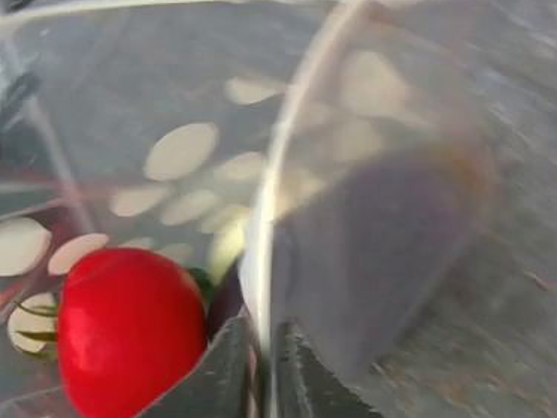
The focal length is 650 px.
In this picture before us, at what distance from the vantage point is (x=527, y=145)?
0.357 meters

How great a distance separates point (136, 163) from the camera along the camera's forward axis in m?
0.229

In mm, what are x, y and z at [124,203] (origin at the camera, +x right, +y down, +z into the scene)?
(-58, -2, 244)

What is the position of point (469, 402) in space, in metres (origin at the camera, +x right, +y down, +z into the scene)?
(0.094, 0.096, 0.313)

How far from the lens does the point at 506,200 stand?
348 millimetres

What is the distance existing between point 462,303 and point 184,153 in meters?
0.178

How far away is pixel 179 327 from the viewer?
0.804 ft

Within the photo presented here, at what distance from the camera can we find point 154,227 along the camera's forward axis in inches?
10.16

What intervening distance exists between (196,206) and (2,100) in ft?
0.303

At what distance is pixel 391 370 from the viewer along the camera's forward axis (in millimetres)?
333

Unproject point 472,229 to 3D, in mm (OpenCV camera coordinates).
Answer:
(104, 11, 346)

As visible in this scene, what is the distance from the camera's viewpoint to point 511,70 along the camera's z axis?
379 millimetres

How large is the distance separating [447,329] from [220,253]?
135 millimetres

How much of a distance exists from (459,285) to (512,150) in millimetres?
83

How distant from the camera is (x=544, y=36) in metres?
0.380

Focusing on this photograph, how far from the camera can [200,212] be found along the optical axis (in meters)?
0.258
